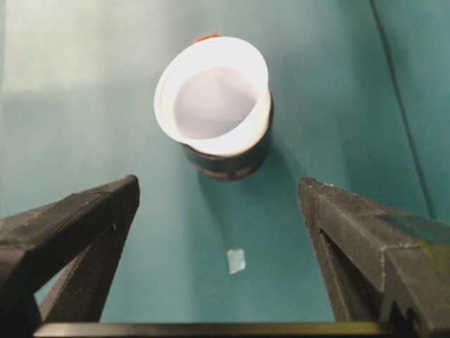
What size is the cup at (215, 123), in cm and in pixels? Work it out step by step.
True span ≈ 10.2 cm
Endpoints: (203, 40), (223, 179)
Span in pixels = √((223 − 203)² + (179 − 40)²) = 140 px
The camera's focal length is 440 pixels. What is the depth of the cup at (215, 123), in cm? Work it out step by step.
Depth = focal length × true span / span in pixels = 440 × 10.2 / 140 = 32.1 cm
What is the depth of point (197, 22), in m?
0.40
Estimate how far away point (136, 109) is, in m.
0.38
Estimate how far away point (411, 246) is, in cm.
6.7
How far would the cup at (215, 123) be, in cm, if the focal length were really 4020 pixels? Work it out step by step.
Depth = focal length × true span / span in pixels = 4020 × 10.2 / 140 = 292.9 cm
